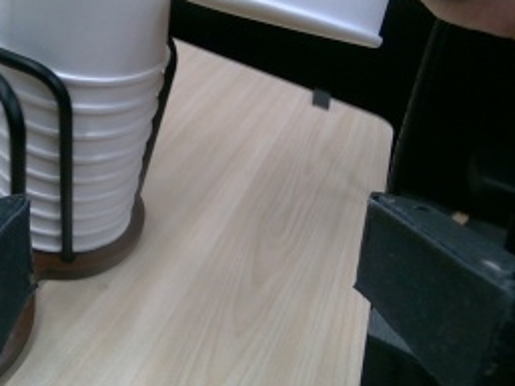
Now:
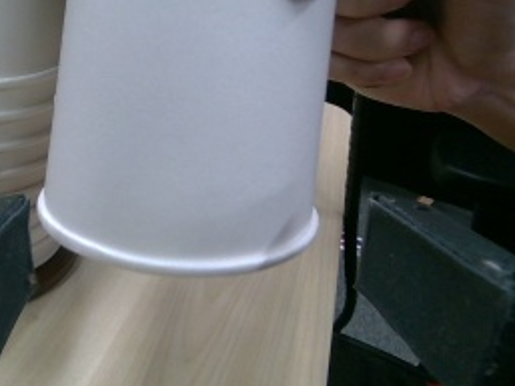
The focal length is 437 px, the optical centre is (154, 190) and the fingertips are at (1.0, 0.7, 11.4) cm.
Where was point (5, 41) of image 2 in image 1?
[118, 46]
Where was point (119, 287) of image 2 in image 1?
[179, 264]
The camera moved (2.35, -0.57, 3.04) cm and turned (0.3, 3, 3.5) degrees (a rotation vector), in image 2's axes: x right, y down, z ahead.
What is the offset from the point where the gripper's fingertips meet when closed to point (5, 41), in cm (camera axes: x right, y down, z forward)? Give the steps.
In image 1: (118, 46)
Lens distortion: small
With the camera's turn undone = (118, 46) rotated by (-0.3, -3, -3.5) degrees = (86, 51)
Parallax in x = 86 - 5 = 81 px
Pixels from centre = 86 - 154 = -68 px
Depth = (focal length * move right - pixels from centre * move ahead) / parallax = (437 * 2.35 - (-68) * 3.04) / 81 = (1026.95 - (-206.72)) / 81 = 1233.67 / 81 = 15.2 cm
Right of the camera = (x - centre x) * depth / focal length = (5 - 154) * 15.2 / 437 = -5.2 cm
Down from the camera = (y - centre y) * depth / focal length = (41 - 190) * 15.2 / 437 = -5.2 cm
Offset = (right, down, depth) - fingertips = (-5.2, -5.2, 15.2) - (1.0, 0.7, 11.4) = (-6.2, -5.9, 3.8) cm
Between the fingers? no
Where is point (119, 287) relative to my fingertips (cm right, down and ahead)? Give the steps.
In image 1: (179, 264)
Lens distortion: small
With the camera's turn undone = (179, 264) rotated by (-0.3, -3, -3.5) degrees = (161, 265)
Parallax in x = 161 - 119 = 42 px
Pixels from centre = 161 - 154 = 7 px
Depth = (focal length * move right - pixels from centre * move ahead) / parallax = (437 * 2.35 - 7 * 3.04) / 42 = (1026.95 - 21.28) / 42 = 1005.67 / 42 = 23.9 cm
Right of the camera = (x - centre x) * depth / focal length = (119 - 154) * 23.9 / 437 = -1.9 cm
Down from the camera = (y - centre y) * depth / focal length = (287 - 190) * 23.9 / 437 = 5.3 cm
Offset = (right, down, depth) - fingertips = (-1.9, 5.3, 23.9) - (1.0, 0.7, 11.4) = (-2.9, 4.6, 12.5) cm
Between the fingers? no
